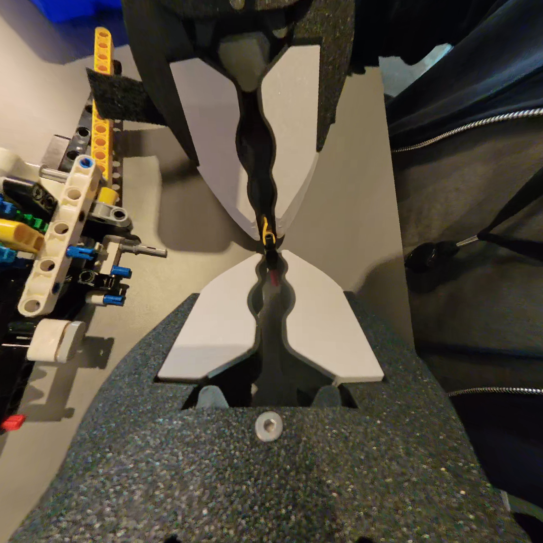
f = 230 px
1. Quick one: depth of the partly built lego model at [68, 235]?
Approx. 9.5 centimetres
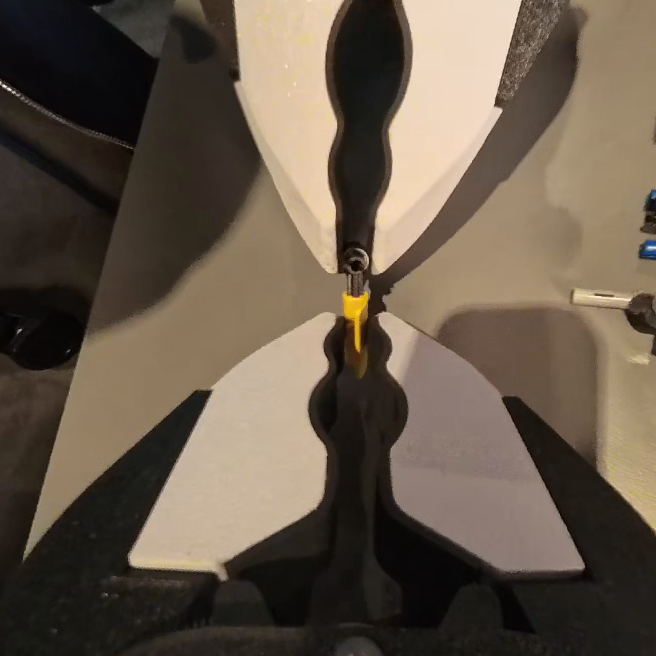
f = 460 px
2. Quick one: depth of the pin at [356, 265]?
Approx. 13.4 centimetres
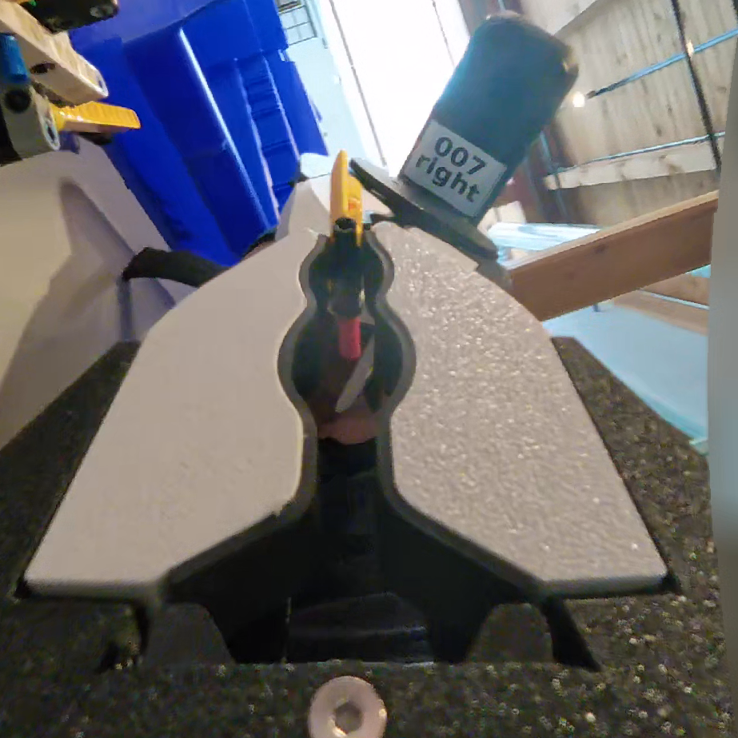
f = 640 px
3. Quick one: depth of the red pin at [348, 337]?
Approx. 14.6 centimetres
